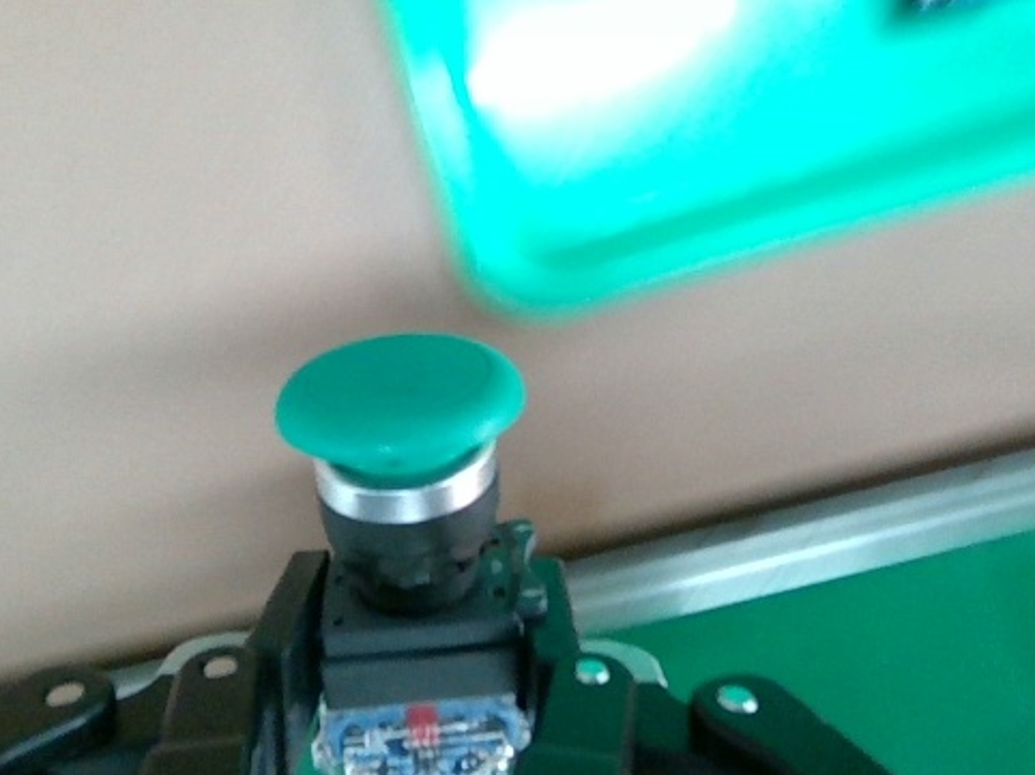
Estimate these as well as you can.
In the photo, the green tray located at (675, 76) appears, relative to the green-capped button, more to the right.
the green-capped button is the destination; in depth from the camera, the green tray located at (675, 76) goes closer
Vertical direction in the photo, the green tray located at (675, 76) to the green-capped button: down.
